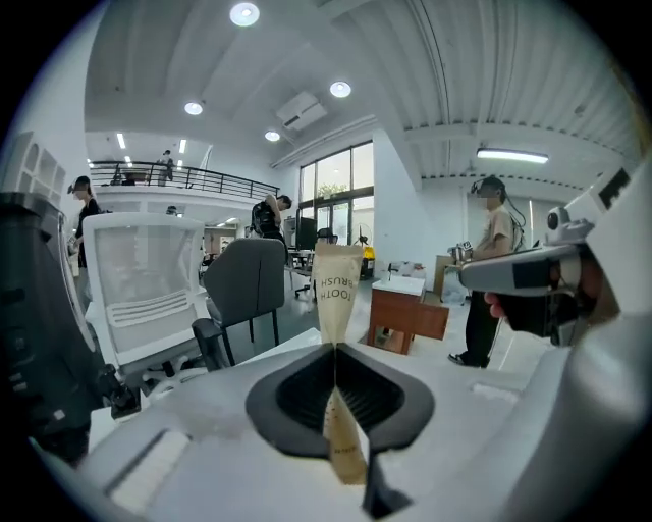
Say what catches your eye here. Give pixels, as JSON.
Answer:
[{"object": "packet", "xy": [338, 297]}]

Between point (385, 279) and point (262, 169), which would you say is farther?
point (262, 169)

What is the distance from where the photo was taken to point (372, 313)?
1306 mm

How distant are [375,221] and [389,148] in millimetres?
2021

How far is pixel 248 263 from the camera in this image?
0.626 metres

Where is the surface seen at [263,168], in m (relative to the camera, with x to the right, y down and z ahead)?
(-2.668, -3.849, 5.351)

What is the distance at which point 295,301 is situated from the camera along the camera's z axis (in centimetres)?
217.5

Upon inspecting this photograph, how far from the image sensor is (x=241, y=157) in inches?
181.50

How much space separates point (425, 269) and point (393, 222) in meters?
1.339

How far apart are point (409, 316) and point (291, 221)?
182.2cm

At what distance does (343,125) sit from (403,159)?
276.9cm

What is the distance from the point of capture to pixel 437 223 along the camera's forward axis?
115.59 inches

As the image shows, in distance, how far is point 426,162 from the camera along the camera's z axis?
2.298m

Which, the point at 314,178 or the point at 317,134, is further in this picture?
the point at 314,178

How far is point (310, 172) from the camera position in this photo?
205.05 inches

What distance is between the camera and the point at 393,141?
1.642 meters

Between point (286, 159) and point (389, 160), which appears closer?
point (389, 160)

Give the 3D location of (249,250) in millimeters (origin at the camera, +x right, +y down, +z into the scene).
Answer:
(-345, -59, 616)
